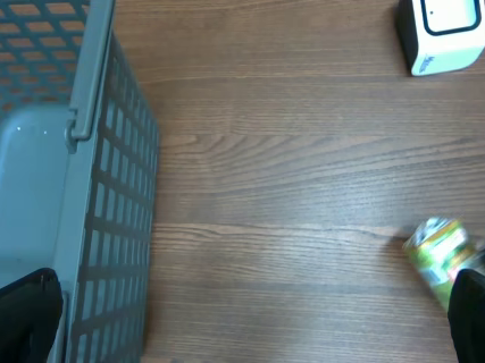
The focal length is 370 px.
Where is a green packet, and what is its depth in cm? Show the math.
Position in the image: (441, 250)
Opposite edges: (422, 275), (471, 240)
Span in pixels = √((471 − 422)² + (275 − 240)²) = 60 px
Physical span ≈ 6.3 cm
Distance from the camera = focal length × physical span ÷ span in pixels = 370 × 6.3 ÷ 60 = 38.9 cm
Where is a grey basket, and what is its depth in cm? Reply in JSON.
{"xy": [22, 134], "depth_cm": 52.8}
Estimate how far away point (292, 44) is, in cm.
55.2
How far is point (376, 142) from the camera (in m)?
0.500
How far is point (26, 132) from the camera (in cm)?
52.9
